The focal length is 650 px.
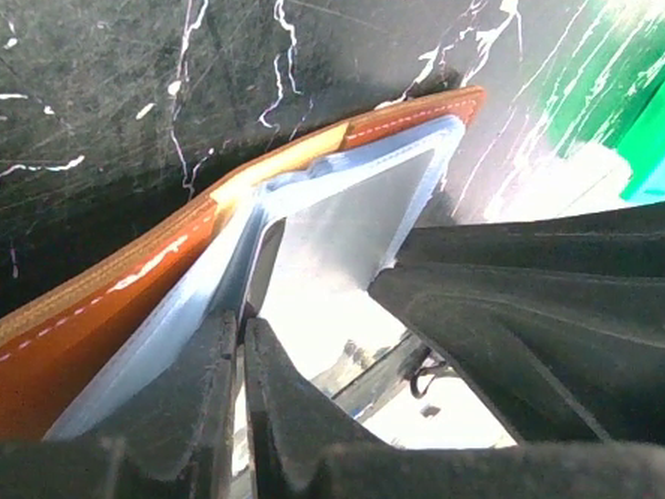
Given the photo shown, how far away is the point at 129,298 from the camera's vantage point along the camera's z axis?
99 mm

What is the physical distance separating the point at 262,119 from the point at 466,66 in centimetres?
7.7

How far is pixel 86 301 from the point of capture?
0.093m

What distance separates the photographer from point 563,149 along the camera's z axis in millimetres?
352

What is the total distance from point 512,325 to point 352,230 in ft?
0.158

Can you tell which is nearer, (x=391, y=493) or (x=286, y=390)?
(x=391, y=493)

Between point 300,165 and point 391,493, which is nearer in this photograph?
point 391,493

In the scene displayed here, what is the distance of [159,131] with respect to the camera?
0.093 meters

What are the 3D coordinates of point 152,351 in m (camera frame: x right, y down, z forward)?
(-0.030, 0.017, 0.103)

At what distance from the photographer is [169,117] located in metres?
0.093

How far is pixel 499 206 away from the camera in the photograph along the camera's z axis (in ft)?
1.085

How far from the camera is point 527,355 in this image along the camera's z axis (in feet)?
0.558

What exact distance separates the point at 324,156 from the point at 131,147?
0.050 m

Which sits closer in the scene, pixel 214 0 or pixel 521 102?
pixel 214 0

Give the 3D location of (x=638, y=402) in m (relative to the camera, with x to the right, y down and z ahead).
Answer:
(0.070, 0.035, 0.159)

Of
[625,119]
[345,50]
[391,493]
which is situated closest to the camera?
[391,493]

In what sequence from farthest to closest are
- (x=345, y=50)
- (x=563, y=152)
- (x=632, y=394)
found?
(x=563, y=152), (x=632, y=394), (x=345, y=50)

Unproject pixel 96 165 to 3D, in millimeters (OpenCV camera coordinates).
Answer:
(-33, -12, 87)

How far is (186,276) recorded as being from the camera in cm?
10.8

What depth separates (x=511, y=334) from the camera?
17.1 centimetres

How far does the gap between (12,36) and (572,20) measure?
7.33 inches

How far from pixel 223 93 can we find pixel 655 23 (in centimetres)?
26.9

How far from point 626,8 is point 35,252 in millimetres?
237
